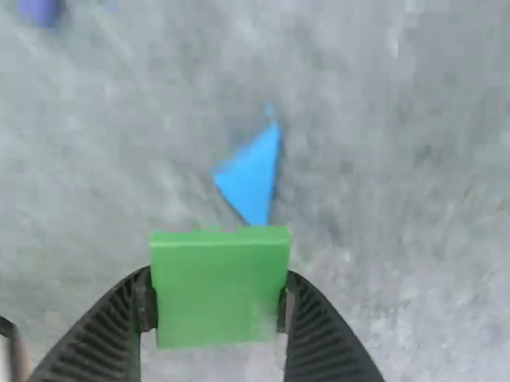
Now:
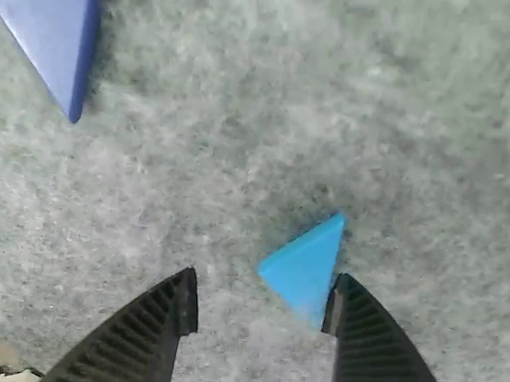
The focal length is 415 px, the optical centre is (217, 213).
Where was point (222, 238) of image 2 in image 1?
[171, 145]
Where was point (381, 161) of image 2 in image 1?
[298, 64]
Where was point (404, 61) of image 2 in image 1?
out of view
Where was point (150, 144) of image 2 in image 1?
[103, 52]
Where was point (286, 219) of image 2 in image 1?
[226, 122]
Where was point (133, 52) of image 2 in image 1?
out of view
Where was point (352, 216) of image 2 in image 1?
[280, 117]
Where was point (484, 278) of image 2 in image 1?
[385, 167]
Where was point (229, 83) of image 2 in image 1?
out of view
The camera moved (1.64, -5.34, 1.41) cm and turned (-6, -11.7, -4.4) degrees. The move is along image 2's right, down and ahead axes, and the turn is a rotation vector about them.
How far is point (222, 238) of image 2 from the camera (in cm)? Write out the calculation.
Same point in image 1: (171, 145)
Lens distortion: small
With the camera's turn undone = (171, 145) rotated by (6, 11.7, 4.4) degrees = (263, 99)
Shift in y = 99 - 238 = -139 px
Pixels from centre = 99 - 213 = -114 px
Depth = (focal length * move down - pixels from centre * move ahead) / shift = (415 * (-5.34) - (-114) * 1.41) / (-139) = (-2216.1 - (-160.74)) / (-139) = -2055.36 / (-139) = 14.8 cm
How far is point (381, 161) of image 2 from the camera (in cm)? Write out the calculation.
Same point in image 1: (298, 64)
Lens distortion: small
With the camera's turn undone = (298, 64) rotated by (6, 11.7, 4.4) degrees = (412, 11)
Shift in y = 11 - 161 = -150 px
Pixels from centre = 11 - 213 = -202 px
Depth = (focal length * move down - pixels from centre * move ahead) / shift = (415 * (-5.34) - (-202) * 1.41) / (-150) = (-2216.1 - (-284.82)) / (-150) = -1931.28 / (-150) = 12.9 cm
